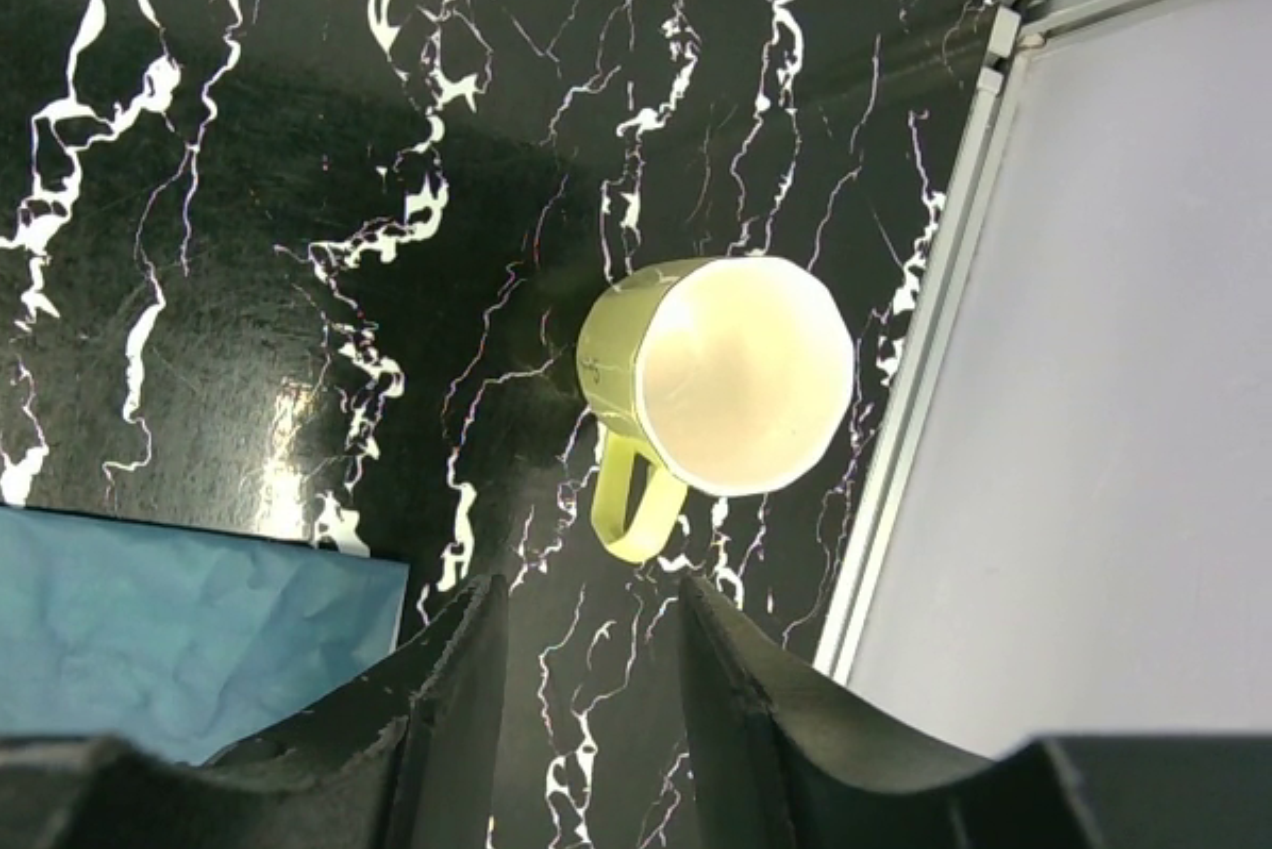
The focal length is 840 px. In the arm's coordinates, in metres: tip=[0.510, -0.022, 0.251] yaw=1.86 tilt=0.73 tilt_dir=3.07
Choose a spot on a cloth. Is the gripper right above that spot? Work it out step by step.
Cloth: at (177, 641)
Going straight down, the gripper lands at: (436, 425)
Gap right in the picture ~ -0.115 m
Gap up in the picture ~ -0.089 m
Picture right, in the arm's axes = (cos(yaw), sin(yaw)) = (cos(1.86), sin(1.86)) = (-0.285, 0.958)
Picture up, in the arm's axes = (-sin(yaw), cos(yaw)) = (-0.958, -0.285)
Move = gap right * picture right + gap up * picture up = -0.115 * (-0.285, 0.958) + (-0.089) * (-0.958, -0.285) = (0.118, -0.085) m
New position = tip + move = (0.510, -0.022) + (0.118, -0.085) = (0.628, -0.107) m
Distance to move = sqrt(0.118**2 + (-0.085)**2) = 0.145 m
Lined up (within 0.02 m)? 0.145 >= 0.02, so no
